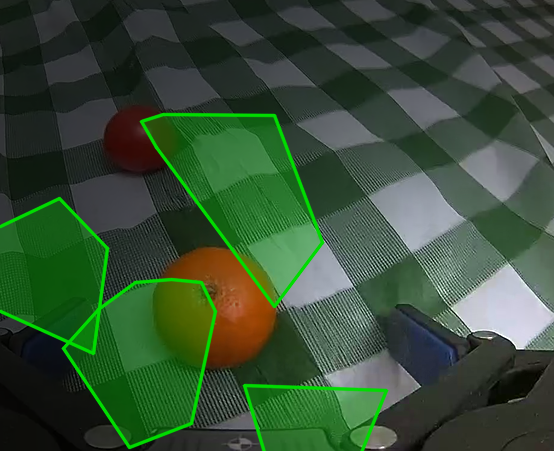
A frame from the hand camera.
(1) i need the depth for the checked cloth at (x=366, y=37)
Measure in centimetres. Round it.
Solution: ~28 centimeters.
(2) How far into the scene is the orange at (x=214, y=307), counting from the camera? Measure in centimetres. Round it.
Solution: ~12 centimeters.
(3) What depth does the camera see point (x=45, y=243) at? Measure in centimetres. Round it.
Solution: ~15 centimeters.
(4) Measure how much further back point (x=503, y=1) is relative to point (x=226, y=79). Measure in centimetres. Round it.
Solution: ~15 centimeters.
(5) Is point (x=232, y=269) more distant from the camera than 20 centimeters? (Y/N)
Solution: N.
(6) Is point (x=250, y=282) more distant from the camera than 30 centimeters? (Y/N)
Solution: N.
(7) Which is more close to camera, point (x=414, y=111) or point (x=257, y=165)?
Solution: Point (x=257, y=165).
